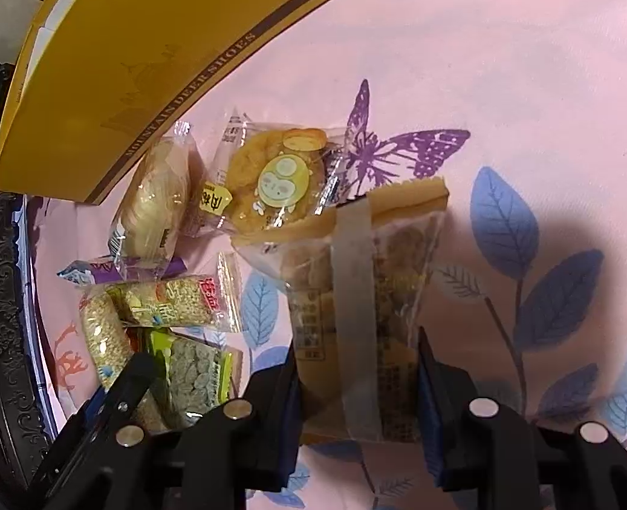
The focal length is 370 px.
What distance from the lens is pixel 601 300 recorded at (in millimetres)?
109

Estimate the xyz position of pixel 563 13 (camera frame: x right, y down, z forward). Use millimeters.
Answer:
(110, -111, 113)

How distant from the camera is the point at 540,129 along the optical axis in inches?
4.88

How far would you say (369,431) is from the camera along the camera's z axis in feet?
0.322

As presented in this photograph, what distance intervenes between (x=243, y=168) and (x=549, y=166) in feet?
0.452

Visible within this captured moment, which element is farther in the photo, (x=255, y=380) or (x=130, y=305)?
(x=130, y=305)

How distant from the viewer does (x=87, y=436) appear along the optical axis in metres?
0.146

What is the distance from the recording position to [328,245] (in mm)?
94

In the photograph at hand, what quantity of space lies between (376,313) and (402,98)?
113 mm

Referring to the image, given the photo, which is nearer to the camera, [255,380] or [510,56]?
[255,380]

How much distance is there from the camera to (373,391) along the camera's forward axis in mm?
94

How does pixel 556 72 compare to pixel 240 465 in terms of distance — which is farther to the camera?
pixel 556 72

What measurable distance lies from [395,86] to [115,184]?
0.263 meters

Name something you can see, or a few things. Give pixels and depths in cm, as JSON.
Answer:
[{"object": "green pack", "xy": [197, 369], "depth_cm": 20.6}, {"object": "bread roll", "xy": [158, 200], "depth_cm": 18.0}]

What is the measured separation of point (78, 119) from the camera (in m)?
0.206

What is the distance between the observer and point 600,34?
10.4cm

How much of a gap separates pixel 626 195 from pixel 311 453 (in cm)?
19.2

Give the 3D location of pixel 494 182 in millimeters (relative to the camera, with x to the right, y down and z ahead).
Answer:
(72, -29, 135)
